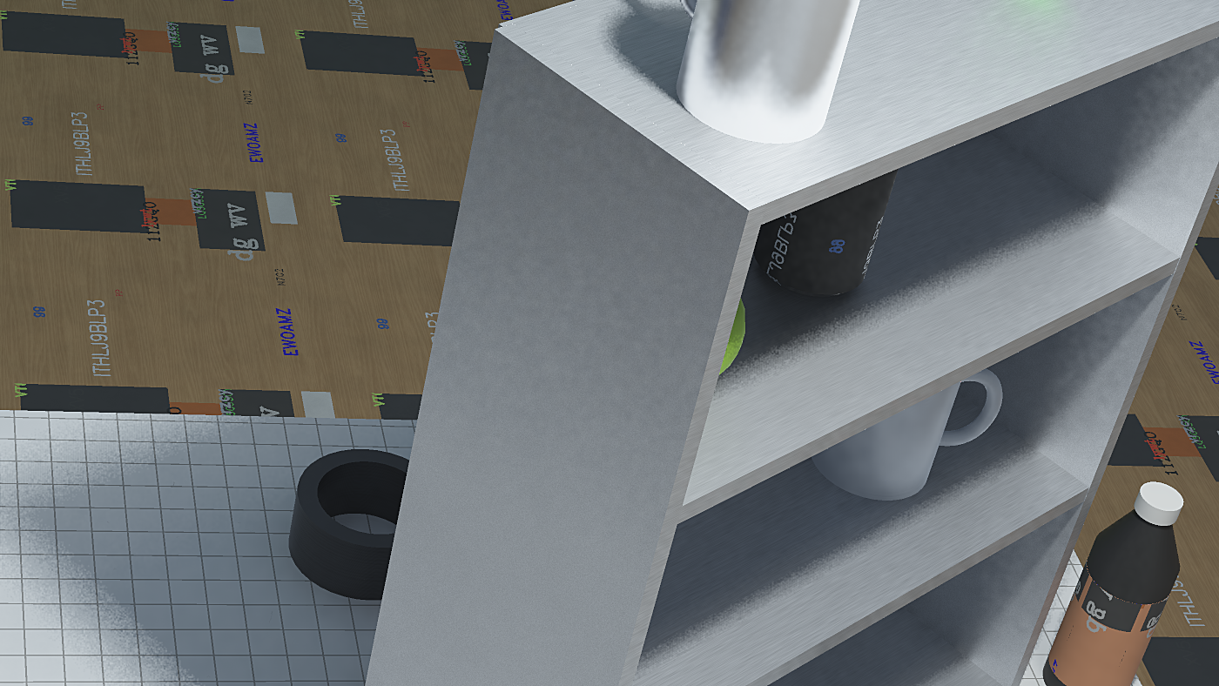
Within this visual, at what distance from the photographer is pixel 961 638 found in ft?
6.072

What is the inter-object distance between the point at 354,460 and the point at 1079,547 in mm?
1395

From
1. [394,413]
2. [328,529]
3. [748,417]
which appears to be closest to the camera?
[748,417]

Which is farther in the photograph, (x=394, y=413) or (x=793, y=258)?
(x=394, y=413)

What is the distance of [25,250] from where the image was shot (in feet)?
10.115

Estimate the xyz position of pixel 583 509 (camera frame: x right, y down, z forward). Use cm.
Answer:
(-1.3, 8.6, 136.6)

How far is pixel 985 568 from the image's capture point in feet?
5.952

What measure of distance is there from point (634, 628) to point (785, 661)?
192 millimetres

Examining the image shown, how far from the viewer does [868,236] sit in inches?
58.46

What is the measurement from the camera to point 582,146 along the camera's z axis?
1281mm

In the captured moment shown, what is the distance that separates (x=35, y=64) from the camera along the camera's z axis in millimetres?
3404

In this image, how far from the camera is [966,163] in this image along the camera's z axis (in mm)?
1659

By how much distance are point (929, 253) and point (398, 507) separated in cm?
47.6

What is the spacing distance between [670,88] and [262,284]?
1.884 metres

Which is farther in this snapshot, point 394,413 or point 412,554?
point 394,413

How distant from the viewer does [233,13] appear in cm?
360.4

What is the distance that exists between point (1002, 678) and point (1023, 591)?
0.075m

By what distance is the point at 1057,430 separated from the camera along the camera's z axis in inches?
68.13

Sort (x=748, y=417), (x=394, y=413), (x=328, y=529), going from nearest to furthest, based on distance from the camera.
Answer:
(x=748, y=417) → (x=328, y=529) → (x=394, y=413)

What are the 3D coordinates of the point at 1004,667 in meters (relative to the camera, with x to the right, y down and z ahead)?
(0.273, 0.224, 1.830)

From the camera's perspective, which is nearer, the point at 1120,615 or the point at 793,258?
the point at 793,258

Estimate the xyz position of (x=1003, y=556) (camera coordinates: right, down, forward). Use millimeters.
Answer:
(268, 145, 1799)

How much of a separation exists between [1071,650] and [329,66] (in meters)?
1.936
